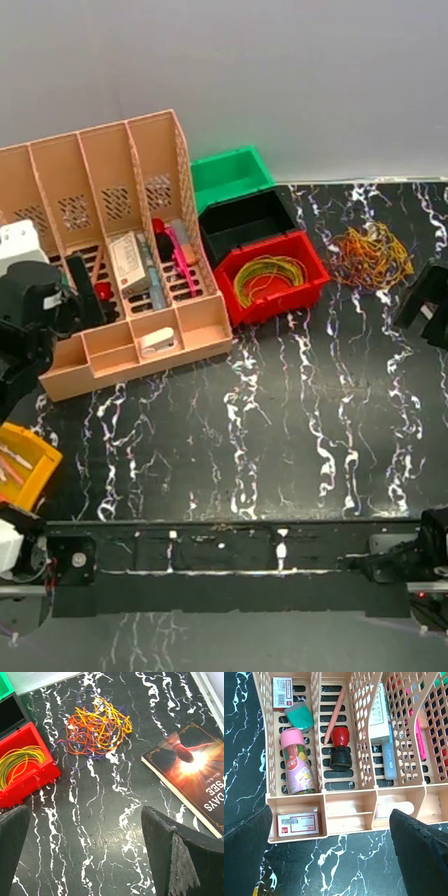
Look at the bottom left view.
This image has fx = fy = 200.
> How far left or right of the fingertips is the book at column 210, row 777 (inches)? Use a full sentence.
The lateral shift required before the jaws line up with the book at column 210, row 777 is 9.1 inches right.
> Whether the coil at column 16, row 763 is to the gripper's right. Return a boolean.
False
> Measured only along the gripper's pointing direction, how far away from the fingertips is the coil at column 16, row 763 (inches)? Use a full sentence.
The approach-axis offset between the TCP and the coil at column 16, row 763 is 11.3 inches.
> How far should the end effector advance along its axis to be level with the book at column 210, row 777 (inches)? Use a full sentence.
The approach depth from the fingertips to the book at column 210, row 777 is about 6.9 inches.
